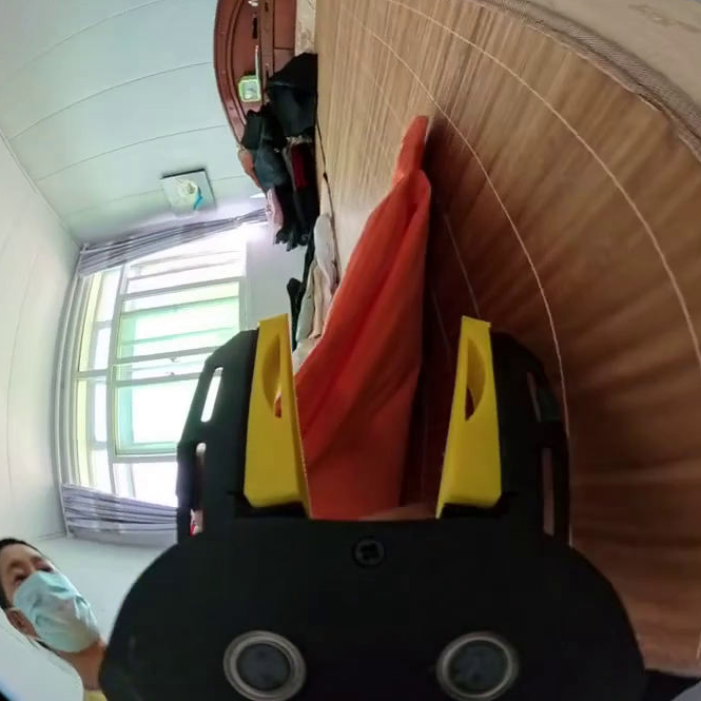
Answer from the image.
1. Can you measure the spot at <130, 222> to the spot at <171, 140>?
(A) 223.1 cm
(B) 107.2 cm
B
2. Can you measure the spot at <579, 200> to the spot at <159, 363>?
(A) 167.6 cm
(B) 60.2 cm
(C) 100.4 cm
(D) 279.8 cm
D
3. Can you measure the spot at <581, 424> to the spot at <565, 205>?
(A) 4.9 cm
(B) 9.4 cm
(C) 18.3 cm
B
4. What distance is the spot at <579, 200> from the camera at?
(A) 16.0 cm
(B) 2.6 cm
(C) 4.7 cm
(D) 8.7 cm
D
5. Estimate the camera's range to the spot at <159, 363>.
(A) 103.6 cm
(B) 226.4 cm
B
6. Find the depth of the spot at <171, 140>.
(A) 334.8 cm
(B) 167.8 cm
(C) 84.1 cm
B
7. Find the depth of the spot at <581, 424>.
(A) 9.7 cm
(B) 6.8 cm
A
